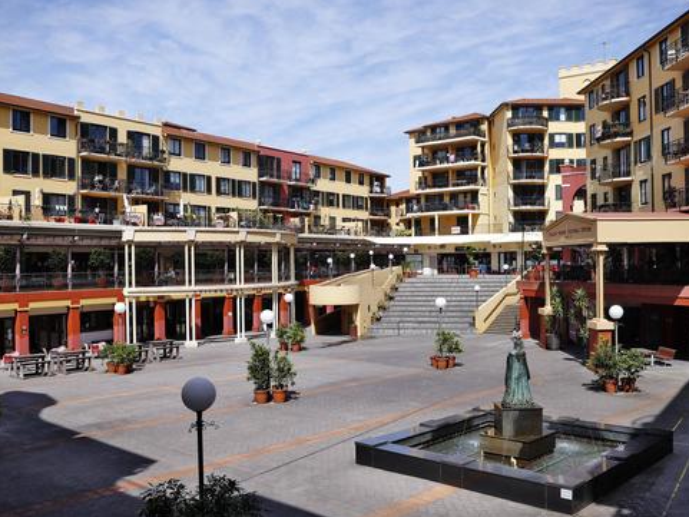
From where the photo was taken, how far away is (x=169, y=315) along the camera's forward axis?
4805cm

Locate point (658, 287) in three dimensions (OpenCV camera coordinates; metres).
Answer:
(13.33, 1.22, 29.36)

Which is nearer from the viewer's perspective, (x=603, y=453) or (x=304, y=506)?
(x=304, y=506)

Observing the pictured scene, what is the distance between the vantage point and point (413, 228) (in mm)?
77326

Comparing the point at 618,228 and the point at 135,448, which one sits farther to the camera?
the point at 618,228

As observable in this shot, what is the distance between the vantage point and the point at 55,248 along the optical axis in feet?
138

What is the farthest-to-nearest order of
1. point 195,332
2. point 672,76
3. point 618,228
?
point 195,332, point 672,76, point 618,228

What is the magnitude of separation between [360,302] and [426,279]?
11059 millimetres

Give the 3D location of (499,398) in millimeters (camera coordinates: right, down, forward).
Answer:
(5088, 4615, 22922)

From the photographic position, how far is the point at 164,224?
148 ft

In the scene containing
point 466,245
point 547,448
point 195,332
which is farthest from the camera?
point 466,245

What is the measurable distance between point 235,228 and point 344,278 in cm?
797

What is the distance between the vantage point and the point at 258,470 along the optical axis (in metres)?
15.4

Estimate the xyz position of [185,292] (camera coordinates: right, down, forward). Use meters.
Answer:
(-9.22, 2.00, 41.16)

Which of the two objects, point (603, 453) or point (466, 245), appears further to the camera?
point (466, 245)

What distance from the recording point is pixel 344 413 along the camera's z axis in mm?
21082

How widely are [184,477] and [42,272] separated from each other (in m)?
28.6

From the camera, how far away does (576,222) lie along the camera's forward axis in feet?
97.6

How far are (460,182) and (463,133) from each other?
5008 millimetres

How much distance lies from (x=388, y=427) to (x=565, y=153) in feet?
182

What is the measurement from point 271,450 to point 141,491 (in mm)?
3693

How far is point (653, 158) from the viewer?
37171 mm

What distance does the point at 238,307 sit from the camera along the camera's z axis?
43.3 m
